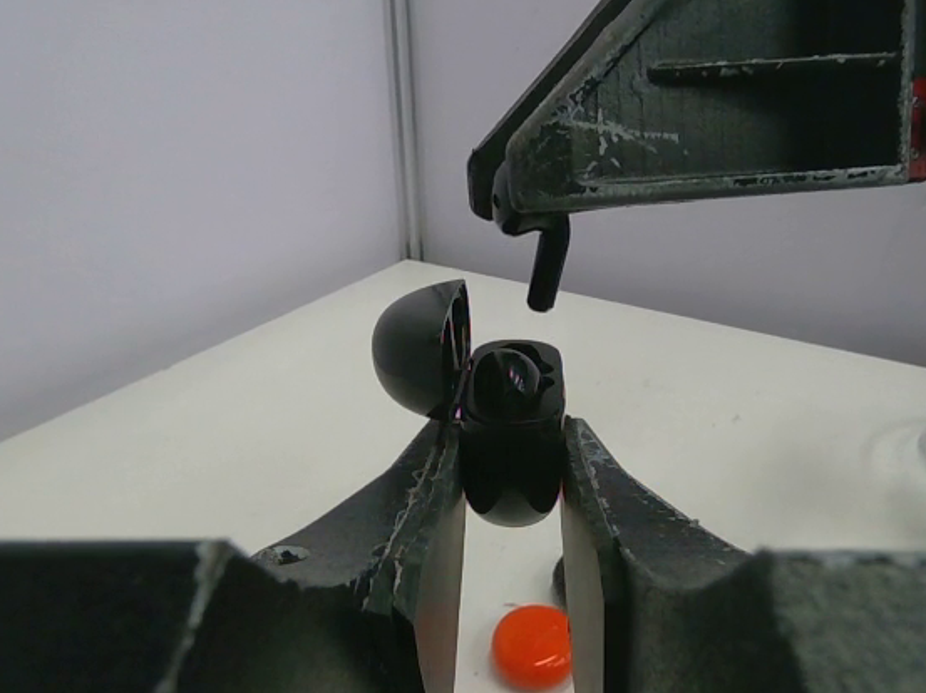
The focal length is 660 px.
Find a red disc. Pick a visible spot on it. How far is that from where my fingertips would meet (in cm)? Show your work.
Where the fingertips would meet: pixel (513, 434), depth ≈ 14.9 cm
Red disc: pixel (533, 641), depth ≈ 35.5 cm
Ahead = object depth − fingertip depth = 35.5 − 14.9 = 20.6 cm
Right of the fingertips ≈ 1.1 cm
Down from the fingertips ≈ 13.8 cm
Straight-line distance = √(ahead² + right² + down²) = √(20.6² + 1.1² + 13.8²) = 24.8 cm
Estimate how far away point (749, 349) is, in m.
0.720
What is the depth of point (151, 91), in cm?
62.6
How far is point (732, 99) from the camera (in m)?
0.127
